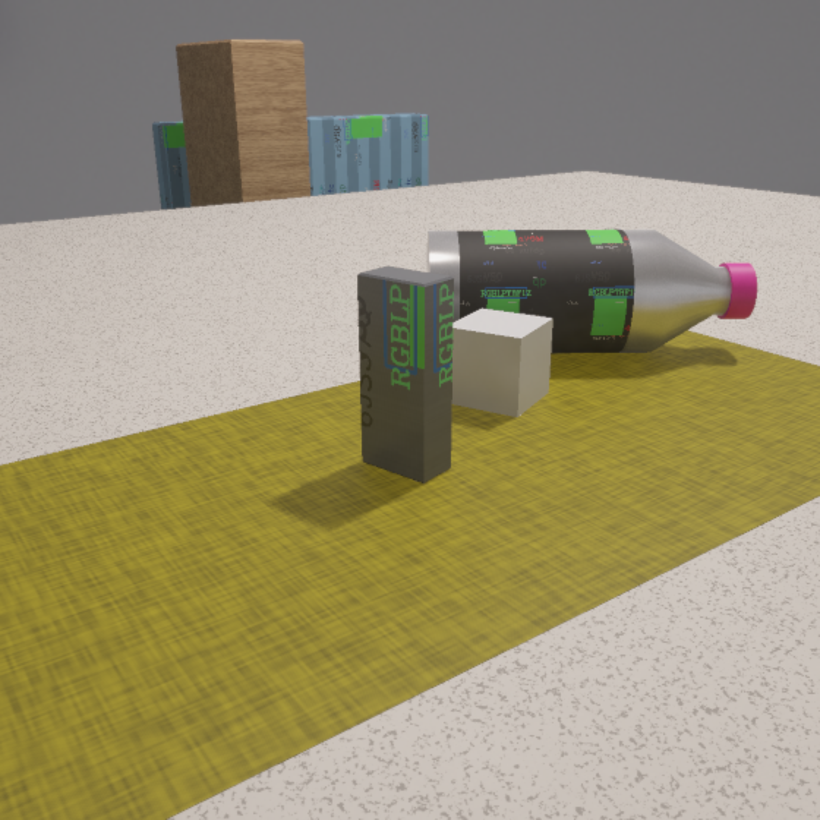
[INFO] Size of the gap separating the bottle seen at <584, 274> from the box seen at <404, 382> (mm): 100 mm
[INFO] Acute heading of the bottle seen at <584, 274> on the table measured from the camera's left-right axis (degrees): 0 deg
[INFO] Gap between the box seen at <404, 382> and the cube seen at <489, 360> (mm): 58 mm
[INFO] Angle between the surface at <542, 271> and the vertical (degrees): 32 deg
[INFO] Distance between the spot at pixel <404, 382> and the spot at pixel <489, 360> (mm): 79 mm
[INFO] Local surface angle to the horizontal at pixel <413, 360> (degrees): 90 deg
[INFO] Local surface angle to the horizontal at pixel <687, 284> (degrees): 72 deg
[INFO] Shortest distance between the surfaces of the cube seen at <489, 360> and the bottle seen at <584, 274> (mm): 14 mm
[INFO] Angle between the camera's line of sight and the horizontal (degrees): 22 deg
